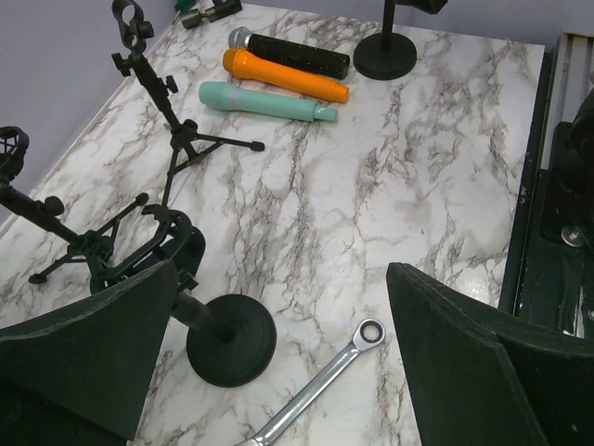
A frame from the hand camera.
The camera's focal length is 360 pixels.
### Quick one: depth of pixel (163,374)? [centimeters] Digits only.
43.8

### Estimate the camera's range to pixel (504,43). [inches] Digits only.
24.8

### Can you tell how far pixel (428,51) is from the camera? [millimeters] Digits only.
641

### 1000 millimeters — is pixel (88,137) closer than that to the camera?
Yes

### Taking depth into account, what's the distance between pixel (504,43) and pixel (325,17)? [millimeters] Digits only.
335

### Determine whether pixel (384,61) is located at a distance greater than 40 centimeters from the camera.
Yes

